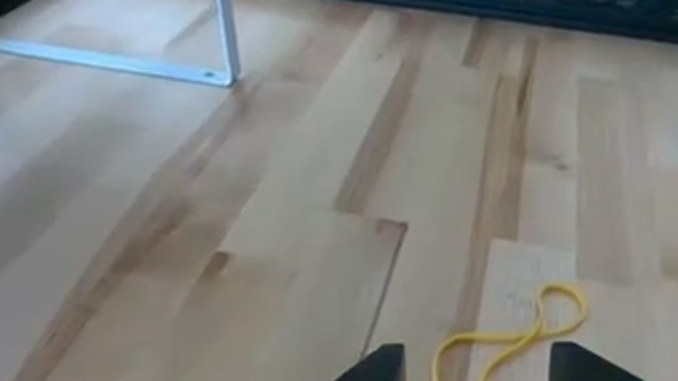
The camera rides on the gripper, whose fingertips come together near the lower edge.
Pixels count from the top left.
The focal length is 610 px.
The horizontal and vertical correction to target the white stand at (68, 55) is 10.4 inches to the left and 1.7 inches up.
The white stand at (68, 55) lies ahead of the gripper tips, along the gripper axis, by 13.9 inches.
